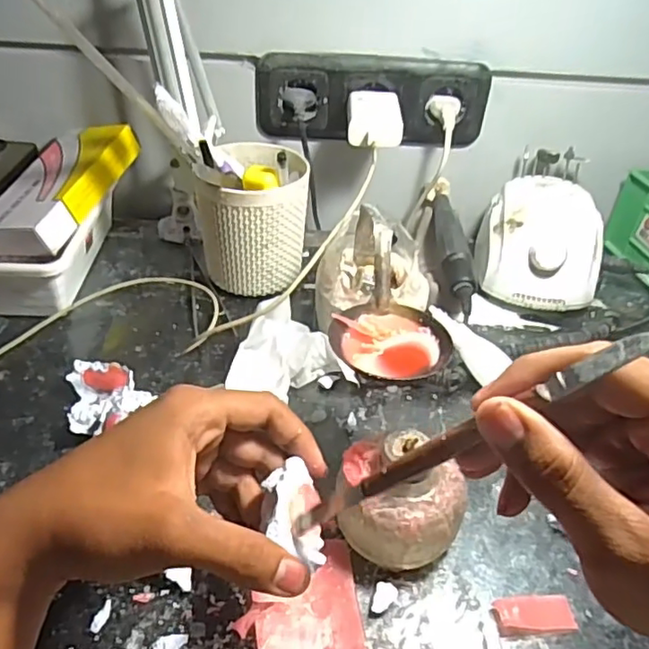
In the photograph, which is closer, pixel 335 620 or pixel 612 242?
pixel 335 620

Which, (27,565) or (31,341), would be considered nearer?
(27,565)

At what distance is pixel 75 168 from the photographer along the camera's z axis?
20.39 inches

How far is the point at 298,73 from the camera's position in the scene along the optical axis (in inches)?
21.94

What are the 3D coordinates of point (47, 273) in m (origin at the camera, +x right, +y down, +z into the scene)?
(-0.216, -0.039, 0.465)

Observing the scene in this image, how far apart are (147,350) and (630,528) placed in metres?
0.377

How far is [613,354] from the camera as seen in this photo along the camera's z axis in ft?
0.681

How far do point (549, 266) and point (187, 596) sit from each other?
1.239 feet

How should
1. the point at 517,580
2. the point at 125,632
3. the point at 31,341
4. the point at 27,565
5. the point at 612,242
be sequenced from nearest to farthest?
1. the point at 27,565
2. the point at 125,632
3. the point at 517,580
4. the point at 31,341
5. the point at 612,242

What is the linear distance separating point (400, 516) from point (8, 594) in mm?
190

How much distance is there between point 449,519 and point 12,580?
0.217 meters

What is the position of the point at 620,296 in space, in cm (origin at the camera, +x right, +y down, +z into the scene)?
(28.7, -2.7, 57.8)

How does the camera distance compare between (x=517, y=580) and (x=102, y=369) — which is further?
(x=102, y=369)

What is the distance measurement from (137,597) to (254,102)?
1.455ft

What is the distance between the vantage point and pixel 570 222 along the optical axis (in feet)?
1.754

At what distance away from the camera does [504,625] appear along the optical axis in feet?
1.080

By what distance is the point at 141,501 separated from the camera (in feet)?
0.828

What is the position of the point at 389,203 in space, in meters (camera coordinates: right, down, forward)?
(0.071, -0.132, 0.653)

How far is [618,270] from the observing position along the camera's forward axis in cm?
56.3

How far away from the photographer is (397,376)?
0.341 metres

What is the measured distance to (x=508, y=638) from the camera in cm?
32.5

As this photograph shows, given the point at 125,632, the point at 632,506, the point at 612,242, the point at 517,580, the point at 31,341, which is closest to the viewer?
the point at 632,506

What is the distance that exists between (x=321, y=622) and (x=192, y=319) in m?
0.275
